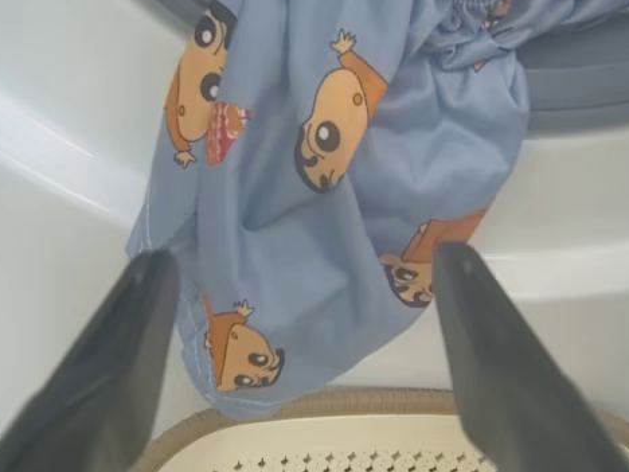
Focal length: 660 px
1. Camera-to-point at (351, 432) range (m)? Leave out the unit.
0.347
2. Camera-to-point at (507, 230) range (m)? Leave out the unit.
0.268
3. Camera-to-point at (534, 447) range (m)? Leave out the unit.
0.072
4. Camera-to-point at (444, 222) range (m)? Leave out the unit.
0.214
